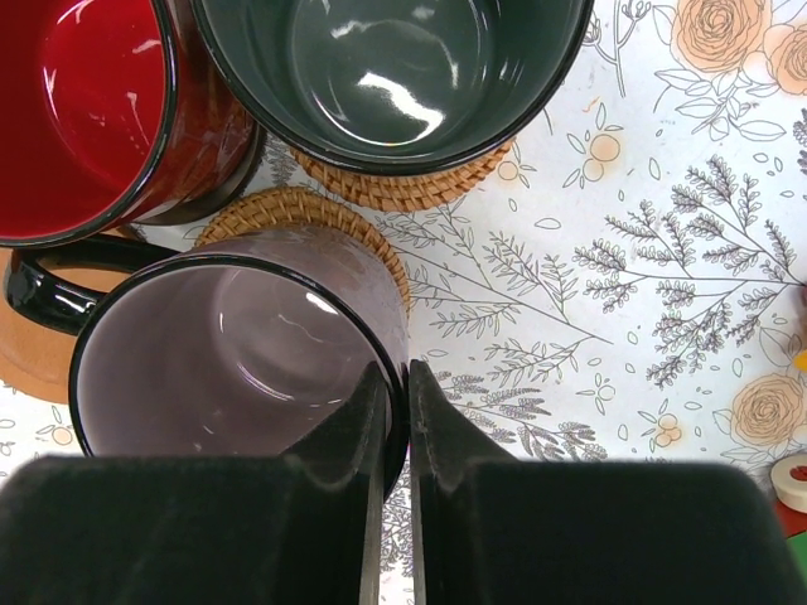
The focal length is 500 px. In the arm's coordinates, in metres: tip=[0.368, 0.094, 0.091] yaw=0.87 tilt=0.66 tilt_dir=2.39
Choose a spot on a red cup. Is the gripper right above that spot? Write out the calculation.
Red cup: pixel (76, 114)
Spot straight below the gripper: (399, 371)
Gap right in the picture ≈ -0.119 m
Gap up in the picture ≈ 0.083 m
Picture right, in the arm's axes = (cos(yaw), sin(yaw)) = (cos(0.87), sin(0.87)) = (0.645, 0.764)
Picture up, in the arm's axes = (-sin(yaw), cos(yaw)) = (-0.764, 0.645)
Move = gap right · picture right + gap up · picture up = -0.119 · (0.645, 0.764) + 0.083 · (-0.764, 0.645) = (-0.140, -0.037) m
Goal = tip + move = (0.368, 0.094) + (-0.140, -0.037) = (0.228, 0.057) m
Length of the move = √((-0.140)² + (-0.037)²) = 0.145 m
Lined up (within 0.02 m)? 0.145 ≥ 0.02, so no
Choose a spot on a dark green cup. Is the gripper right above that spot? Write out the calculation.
Dark green cup: pixel (391, 63)
Spot straight below the gripper: (399, 371)
Gap right in the picture ≈ -0.001 m
Gap up in the picture ≈ 0.102 m
Picture right, in the arm's axes = (cos(yaw), sin(yaw)) = (cos(0.87), sin(0.87)) = (0.645, 0.764)
Picture up, in the arm's axes = (-sin(yaw), cos(yaw)) = (-0.764, 0.645)
Move = gap right · picture right + gap up · picture up = -0.001 · (0.645, 0.764) + 0.102 · (-0.764, 0.645) = (-0.079, 0.065) m
Goal = tip + move = (0.368, 0.094) + (-0.079, 0.065) = (0.289, 0.159) m
Length of the move = √((-0.079)² + 0.065²) = 0.102 m
Lined up (within 0.02 m)? 0.102 ≥ 0.02, so no
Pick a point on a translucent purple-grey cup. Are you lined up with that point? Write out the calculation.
Translucent purple-grey cup: pixel (227, 366)
Spot straight below the gripper: (399, 371)
Gap right in the picture ≈ -0.062 m
Gap up in the picture ≈ -0.009 m
Picture right, in the arm's axes = (cos(yaw), sin(yaw)) = (cos(0.87), sin(0.87)) = (0.645, 0.764)
Picture up, in the arm's axes = (-sin(yaw), cos(yaw)) = (-0.764, 0.645)
Move = gap right · picture right + gap up · picture up = -0.062 · (0.645, 0.764) + (-0.009) · (-0.764, 0.645) = (-0.033, -0.053) m
Goal = tip + move = (0.368, 0.094) + (-0.033, -0.053) = (0.335, 0.041) m
Length of the move = √((-0.033)² + (-0.053)²) = 0.062 m
Lined up (within 0.02 m)? 0.062 ≥ 0.02, so no
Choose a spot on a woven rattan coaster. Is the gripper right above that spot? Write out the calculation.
Woven rattan coaster: pixel (315, 214)
Spot straight below the gripper: (399, 371)
Gap right in the picture ≈ -0.033 m
Gap up in the picture ≈ 0.044 m
Picture right, in the arm's axes = (cos(yaw), sin(yaw)) = (cos(0.87), sin(0.87)) = (0.645, 0.764)
Picture up, in the arm's axes = (-sin(yaw), cos(yaw)) = (-0.764, 0.645)
Move = gap right · picture right + gap up · picture up = -0.033 · (0.645, 0.764) + 0.044 · (-0.764, 0.645) = (-0.055, 0.003) m
Goal = tip + move = (0.368, 0.094) + (-0.055, 0.003) = (0.313, 0.097) m
Length of the move = √((-0.055)² + 0.003²) = 0.055 m
Lined up (within 0.02 m)? 0.055 ≥ 0.02, so no
